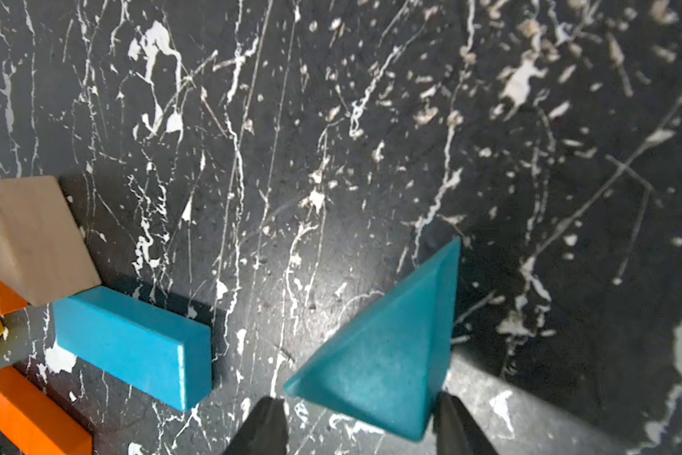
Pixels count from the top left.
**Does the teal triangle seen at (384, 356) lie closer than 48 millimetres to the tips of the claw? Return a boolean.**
true

